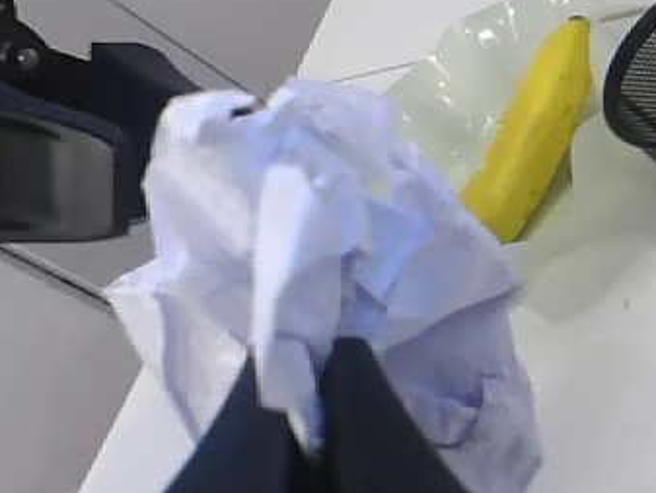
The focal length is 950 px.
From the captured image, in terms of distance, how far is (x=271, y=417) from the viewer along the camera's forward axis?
9.7 centimetres

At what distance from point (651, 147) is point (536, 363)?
0.168 m

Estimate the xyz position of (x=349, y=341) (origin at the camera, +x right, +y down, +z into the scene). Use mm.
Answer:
(3, 11, 115)

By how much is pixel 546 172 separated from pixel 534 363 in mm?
109

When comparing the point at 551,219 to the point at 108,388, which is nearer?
the point at 551,219

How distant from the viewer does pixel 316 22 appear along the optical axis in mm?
1558

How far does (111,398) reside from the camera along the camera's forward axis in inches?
56.17

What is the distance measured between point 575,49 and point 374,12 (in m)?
0.376

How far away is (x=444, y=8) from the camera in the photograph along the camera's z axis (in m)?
0.765

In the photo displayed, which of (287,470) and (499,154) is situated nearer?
(287,470)

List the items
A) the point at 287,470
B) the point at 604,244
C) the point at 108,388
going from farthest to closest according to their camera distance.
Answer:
the point at 108,388
the point at 604,244
the point at 287,470

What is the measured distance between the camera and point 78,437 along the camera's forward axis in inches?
55.32

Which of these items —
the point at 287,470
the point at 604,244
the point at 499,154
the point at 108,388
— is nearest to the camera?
the point at 287,470

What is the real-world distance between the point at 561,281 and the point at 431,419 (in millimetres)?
398

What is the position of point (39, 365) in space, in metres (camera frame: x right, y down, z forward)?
(-0.404, 0.166, 1.357)

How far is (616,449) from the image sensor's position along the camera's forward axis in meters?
0.437

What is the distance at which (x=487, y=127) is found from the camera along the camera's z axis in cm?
62.1

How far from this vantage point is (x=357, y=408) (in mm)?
98

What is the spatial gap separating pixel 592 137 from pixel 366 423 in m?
0.403

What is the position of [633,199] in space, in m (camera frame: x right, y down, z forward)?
(0.159, -0.025, 0.500)

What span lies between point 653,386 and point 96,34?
1.122 m

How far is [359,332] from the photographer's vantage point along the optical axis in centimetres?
12.0
